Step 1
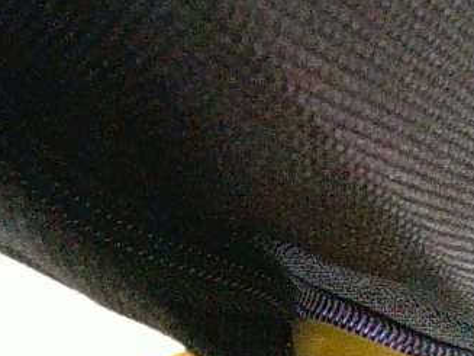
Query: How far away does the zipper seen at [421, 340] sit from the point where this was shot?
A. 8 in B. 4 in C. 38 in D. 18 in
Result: B
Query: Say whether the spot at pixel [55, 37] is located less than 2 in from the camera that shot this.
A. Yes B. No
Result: B
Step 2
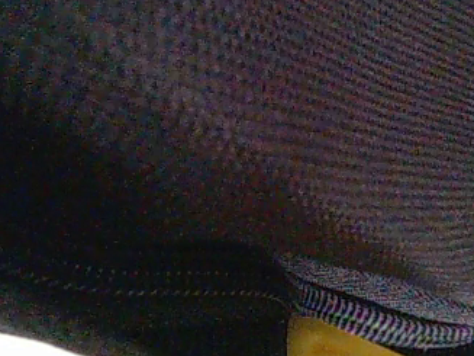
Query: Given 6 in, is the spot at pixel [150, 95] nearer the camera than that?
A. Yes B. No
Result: A
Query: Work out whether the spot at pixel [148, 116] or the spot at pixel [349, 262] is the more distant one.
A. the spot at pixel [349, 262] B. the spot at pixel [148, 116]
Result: A
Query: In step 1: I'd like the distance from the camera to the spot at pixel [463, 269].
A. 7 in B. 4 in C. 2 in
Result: B
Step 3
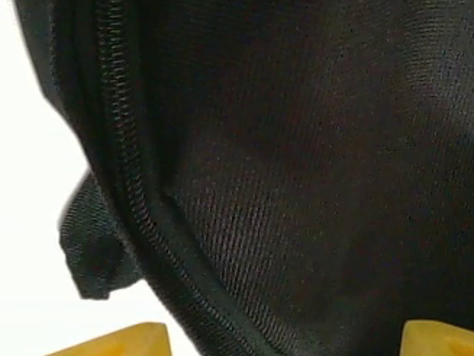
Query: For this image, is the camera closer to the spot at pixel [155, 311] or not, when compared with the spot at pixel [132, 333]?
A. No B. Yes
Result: A
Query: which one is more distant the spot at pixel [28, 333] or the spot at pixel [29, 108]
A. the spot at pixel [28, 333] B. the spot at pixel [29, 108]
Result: A
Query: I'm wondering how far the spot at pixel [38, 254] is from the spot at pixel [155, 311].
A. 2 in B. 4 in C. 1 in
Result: A
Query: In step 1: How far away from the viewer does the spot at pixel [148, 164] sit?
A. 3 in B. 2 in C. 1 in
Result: A
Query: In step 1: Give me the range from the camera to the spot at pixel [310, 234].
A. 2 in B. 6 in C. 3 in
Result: C
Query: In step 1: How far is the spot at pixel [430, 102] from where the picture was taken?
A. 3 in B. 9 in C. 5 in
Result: A
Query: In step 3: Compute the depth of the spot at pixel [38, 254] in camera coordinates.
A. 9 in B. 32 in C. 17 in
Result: A
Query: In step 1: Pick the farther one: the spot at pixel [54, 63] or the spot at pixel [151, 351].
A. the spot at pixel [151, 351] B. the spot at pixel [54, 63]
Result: A
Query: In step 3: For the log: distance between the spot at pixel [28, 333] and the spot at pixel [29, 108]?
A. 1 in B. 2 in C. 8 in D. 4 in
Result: D
